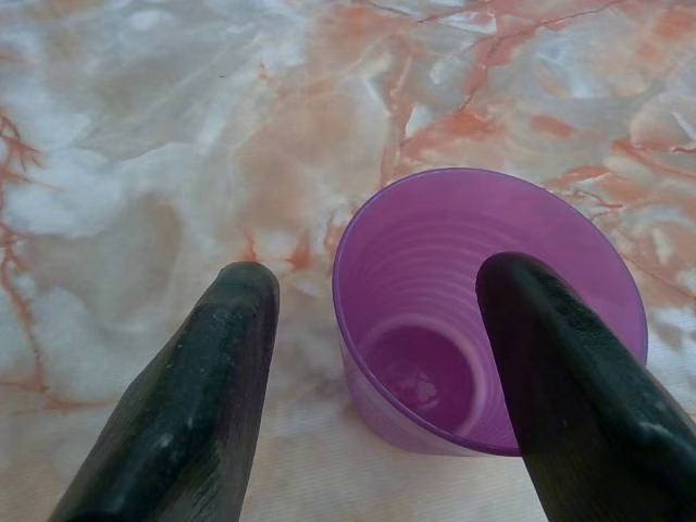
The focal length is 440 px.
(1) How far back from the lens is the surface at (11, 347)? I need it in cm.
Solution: 17.5cm
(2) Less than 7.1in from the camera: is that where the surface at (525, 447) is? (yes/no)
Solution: yes
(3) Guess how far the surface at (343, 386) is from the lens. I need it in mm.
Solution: 175mm
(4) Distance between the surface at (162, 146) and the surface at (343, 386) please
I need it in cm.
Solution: 16.2cm
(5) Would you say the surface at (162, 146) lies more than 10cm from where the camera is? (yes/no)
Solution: yes
